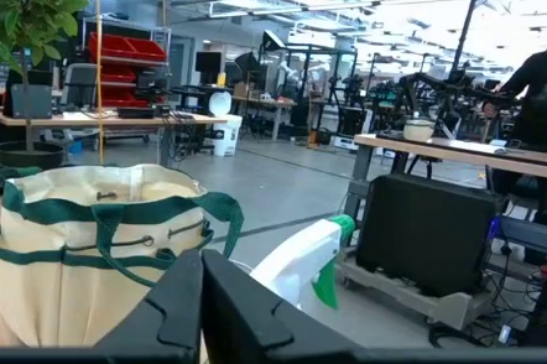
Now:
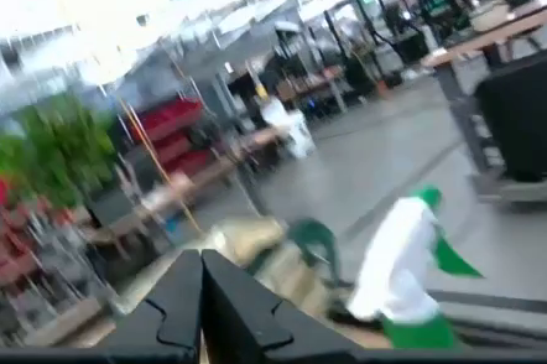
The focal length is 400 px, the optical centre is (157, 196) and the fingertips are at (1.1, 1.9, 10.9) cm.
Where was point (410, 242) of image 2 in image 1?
[301, 258]
